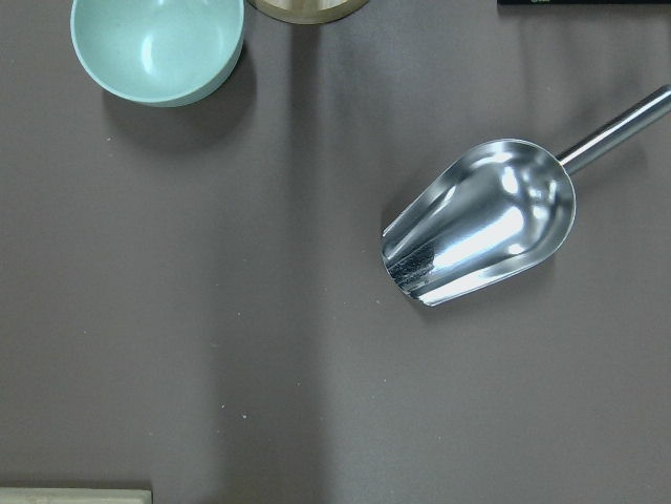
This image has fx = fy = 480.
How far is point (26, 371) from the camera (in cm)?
40.9
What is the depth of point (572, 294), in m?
0.389
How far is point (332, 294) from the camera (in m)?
0.400
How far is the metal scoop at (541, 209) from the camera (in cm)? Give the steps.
Physical size ~ 8.7 cm
Opposite edges: (512, 140), (557, 247)
Apparent size = sqrt((557 - 512)**2 + (247 - 140)**2) = 116 px
Distance = focal length * physical size / apparent size = 480 * 8.7 / 116 = 36.0 cm
